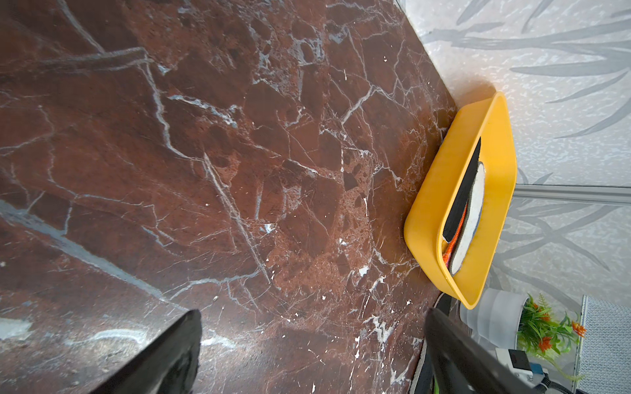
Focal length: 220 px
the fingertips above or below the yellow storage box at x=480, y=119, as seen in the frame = below
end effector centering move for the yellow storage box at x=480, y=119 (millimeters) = right: 290; up: 25
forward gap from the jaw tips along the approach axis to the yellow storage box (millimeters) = 337
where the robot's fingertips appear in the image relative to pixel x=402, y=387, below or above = above
